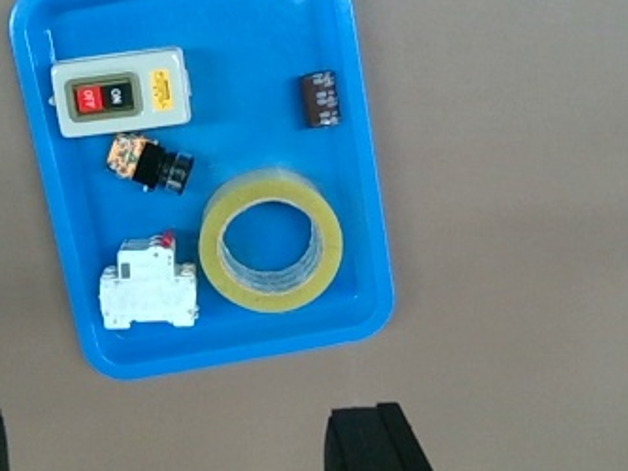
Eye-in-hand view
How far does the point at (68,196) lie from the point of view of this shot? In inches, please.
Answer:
22.4
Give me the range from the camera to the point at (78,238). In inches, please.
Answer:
22.8
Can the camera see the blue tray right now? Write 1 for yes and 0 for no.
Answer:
1
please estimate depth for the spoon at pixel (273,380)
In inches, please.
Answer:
Not found
